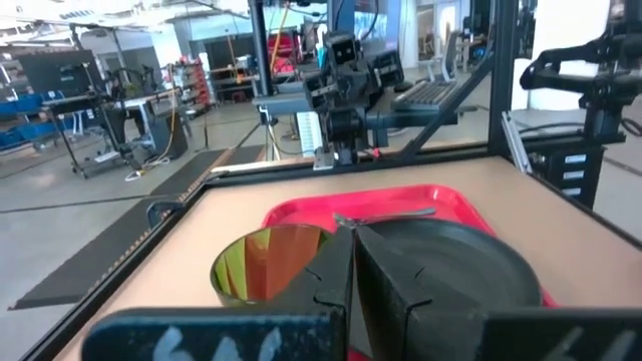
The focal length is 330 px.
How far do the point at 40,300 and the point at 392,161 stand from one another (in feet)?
8.75

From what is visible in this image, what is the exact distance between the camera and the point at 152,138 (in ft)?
16.63

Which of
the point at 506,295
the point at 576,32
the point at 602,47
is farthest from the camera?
the point at 576,32

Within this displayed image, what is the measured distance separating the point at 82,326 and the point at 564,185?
1.09 metres

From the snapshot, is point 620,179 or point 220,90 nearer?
point 620,179

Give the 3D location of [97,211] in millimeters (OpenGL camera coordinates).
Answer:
(-2481, -292, -3538)

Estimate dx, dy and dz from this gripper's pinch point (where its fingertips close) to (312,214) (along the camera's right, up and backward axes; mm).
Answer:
(-33, -41, -551)

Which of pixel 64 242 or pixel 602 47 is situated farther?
pixel 64 242

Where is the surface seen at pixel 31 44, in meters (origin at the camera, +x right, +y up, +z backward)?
(-4.691, 2.248, -5.175)

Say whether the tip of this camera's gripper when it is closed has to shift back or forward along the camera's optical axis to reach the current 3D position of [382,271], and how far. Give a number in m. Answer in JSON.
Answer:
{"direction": "back", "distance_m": 0.037}

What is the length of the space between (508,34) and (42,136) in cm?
702.2

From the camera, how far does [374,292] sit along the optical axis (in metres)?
0.08

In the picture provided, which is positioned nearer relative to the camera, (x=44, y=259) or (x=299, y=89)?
(x=299, y=89)

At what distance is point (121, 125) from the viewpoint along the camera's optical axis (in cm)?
521.3

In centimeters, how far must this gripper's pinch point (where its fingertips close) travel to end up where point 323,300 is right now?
5.0

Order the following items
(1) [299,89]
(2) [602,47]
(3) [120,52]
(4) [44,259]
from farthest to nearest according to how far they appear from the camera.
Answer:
1. (3) [120,52]
2. (4) [44,259]
3. (1) [299,89]
4. (2) [602,47]

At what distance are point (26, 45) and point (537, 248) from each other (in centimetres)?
726.3

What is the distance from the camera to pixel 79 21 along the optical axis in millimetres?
5229

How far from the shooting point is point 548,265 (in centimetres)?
43.2

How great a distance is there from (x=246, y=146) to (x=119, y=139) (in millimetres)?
2132

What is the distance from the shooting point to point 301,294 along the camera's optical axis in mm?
63

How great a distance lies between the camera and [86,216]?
11.279 feet

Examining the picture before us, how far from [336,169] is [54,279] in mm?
2683

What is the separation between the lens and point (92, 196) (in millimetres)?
3981

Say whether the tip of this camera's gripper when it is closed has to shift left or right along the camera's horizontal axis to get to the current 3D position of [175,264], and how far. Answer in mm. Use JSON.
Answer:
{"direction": "left", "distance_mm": 273}

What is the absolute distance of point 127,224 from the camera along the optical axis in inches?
122.78

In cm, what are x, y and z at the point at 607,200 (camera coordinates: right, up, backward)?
(207.4, -11.3, -235.0)
